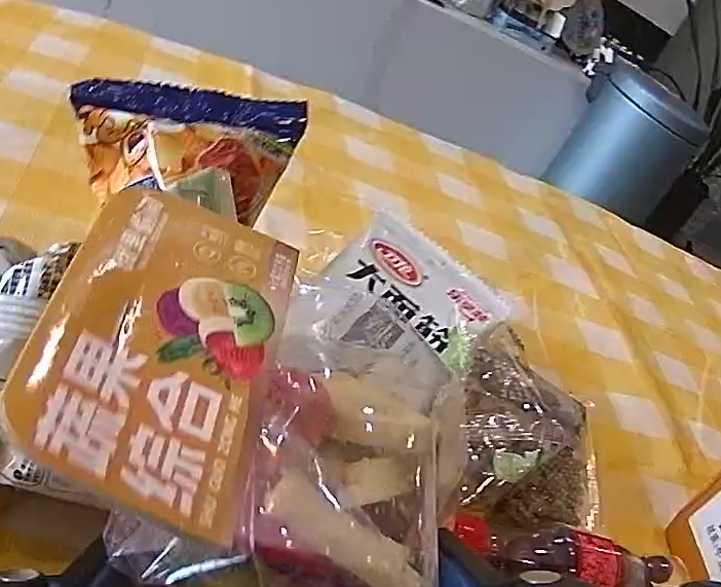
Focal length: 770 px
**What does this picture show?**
It shows a pile of packaged snacks and a small bottle on a table, with a bin in the background.

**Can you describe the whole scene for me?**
Several packaged foods are heaped together on a table with a checked cloth, including an orange package with fruit pictured on it, a white packet with Chinese writing and some clear bags. A small bottle of dark liquid lies near the bottom edge. Behind the table are a pale grey surface and a metallic blue-grey bin.

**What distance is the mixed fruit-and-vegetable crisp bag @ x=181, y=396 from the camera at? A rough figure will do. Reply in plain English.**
The mixed fruit-and-vegetable crisp bag @ x=181, y=396 has a depth from the camera of 12 cm.

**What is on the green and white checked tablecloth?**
The tablecloth is yellow and white; packaged foods are on it.

